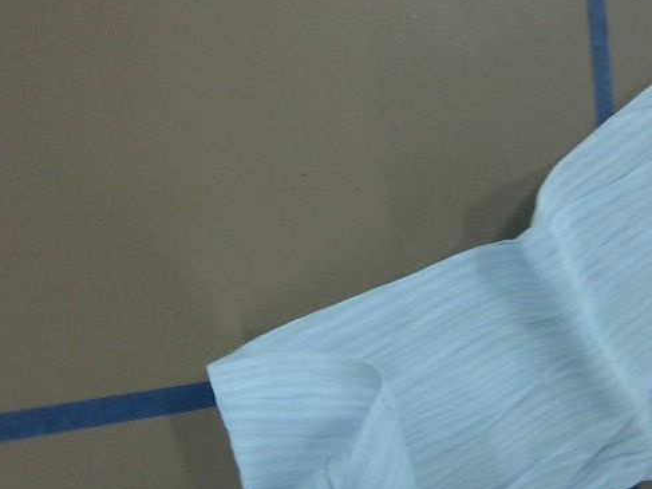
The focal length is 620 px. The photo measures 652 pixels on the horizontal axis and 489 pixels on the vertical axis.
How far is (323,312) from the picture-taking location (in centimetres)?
24.1

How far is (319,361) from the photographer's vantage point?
220mm

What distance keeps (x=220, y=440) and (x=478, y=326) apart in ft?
0.370

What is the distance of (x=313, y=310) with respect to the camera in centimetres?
25.4

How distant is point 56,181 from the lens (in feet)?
0.762

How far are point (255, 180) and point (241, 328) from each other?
59 mm

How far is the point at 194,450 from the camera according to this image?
0.243m

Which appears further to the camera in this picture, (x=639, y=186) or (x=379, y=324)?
(x=639, y=186)

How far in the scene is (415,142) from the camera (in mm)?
269

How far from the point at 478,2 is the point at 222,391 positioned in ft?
0.665

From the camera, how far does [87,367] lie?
0.232 metres

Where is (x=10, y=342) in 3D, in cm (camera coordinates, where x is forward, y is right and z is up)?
(22.6, -11.1, -3.5)

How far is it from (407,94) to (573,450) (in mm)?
169

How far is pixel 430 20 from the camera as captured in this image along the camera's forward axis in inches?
10.79

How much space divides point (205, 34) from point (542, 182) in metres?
0.159

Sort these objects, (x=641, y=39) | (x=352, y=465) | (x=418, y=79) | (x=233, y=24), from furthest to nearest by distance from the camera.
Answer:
(x=641, y=39)
(x=418, y=79)
(x=233, y=24)
(x=352, y=465)

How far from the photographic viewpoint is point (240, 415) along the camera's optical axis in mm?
214

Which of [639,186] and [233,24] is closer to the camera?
[233,24]

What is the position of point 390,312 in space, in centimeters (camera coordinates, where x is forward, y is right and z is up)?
(24.7, 2.6, -2.7)

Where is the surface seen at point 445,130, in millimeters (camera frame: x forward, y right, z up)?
(273, 53, 50)

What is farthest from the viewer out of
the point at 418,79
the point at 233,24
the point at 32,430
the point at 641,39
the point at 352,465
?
the point at 641,39

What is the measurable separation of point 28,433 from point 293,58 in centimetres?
17.3
